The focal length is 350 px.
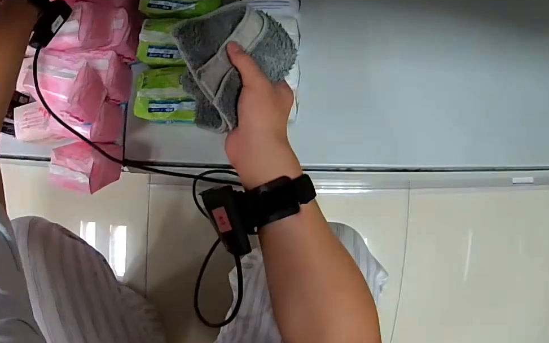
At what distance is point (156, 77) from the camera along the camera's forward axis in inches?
18.67

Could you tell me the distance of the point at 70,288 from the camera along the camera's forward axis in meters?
0.383

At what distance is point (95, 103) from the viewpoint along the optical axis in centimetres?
46.5

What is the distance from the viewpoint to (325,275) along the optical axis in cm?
29.4

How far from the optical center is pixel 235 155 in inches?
13.44

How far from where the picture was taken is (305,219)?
0.313m

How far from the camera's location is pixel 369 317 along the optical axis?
304 millimetres

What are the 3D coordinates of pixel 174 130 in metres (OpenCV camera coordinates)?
(-0.169, -0.070, 0.569)

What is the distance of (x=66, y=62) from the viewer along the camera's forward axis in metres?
0.387

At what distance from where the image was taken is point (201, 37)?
34.5 cm

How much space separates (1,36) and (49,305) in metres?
0.338

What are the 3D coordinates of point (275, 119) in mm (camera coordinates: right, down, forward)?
(2, -49, 331)

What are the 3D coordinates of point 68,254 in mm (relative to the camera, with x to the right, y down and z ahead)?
(-273, 120, 403)
